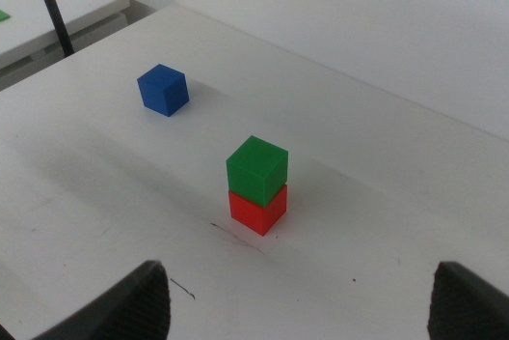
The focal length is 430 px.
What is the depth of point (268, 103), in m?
0.706
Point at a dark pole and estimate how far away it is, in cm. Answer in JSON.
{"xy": [59, 18], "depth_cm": 82.4}
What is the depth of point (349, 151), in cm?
63.2
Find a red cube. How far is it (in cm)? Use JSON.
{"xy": [257, 217], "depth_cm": 51.1}
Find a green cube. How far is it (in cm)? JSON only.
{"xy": [257, 160], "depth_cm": 47.0}
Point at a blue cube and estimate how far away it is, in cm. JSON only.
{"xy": [161, 83], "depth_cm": 64.4}
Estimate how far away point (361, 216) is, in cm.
55.1
